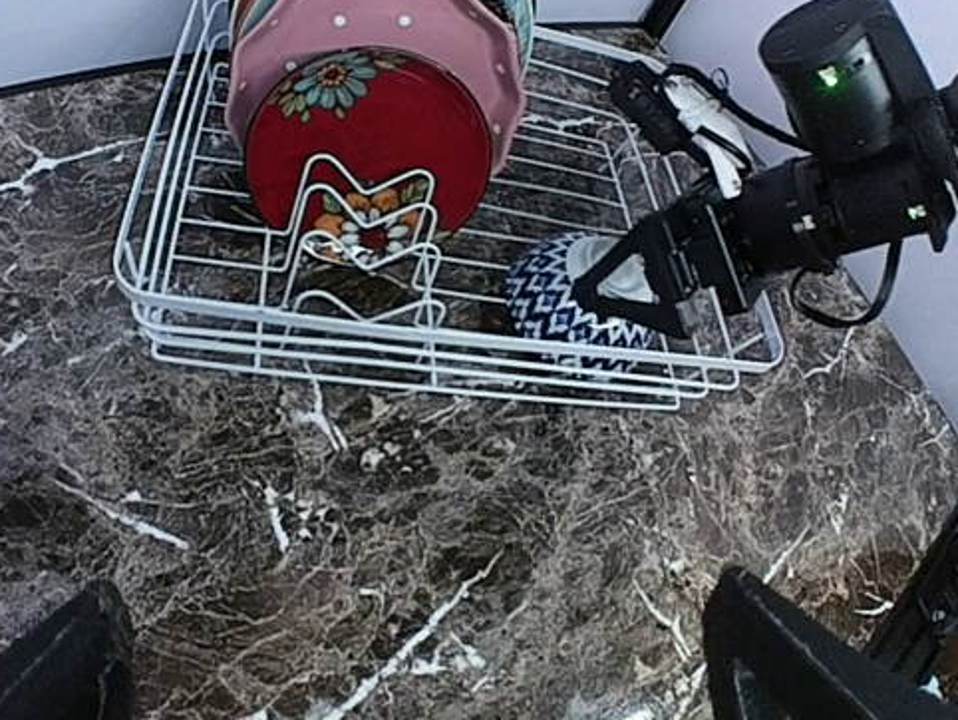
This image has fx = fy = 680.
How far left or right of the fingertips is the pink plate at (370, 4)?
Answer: 0.026 meters to the left, roughly.
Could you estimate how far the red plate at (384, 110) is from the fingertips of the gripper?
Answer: roughly 0.357 meters
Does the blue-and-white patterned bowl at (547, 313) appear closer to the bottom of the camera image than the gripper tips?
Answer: No.
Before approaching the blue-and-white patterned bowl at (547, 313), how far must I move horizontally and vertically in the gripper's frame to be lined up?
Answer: To center the blue-and-white patterned bowl at (547, 313) on the tool axis, the gripper moves 0.089 meters to the right and 0.122 meters down.
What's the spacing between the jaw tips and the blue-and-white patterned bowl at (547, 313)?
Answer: Around 0.359 meters to the blue-and-white patterned bowl at (547, 313).
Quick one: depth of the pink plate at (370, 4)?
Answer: Depth: 0.405 meters.
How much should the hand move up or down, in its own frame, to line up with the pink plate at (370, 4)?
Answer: 0.068 meters up relative to the gripper axis.
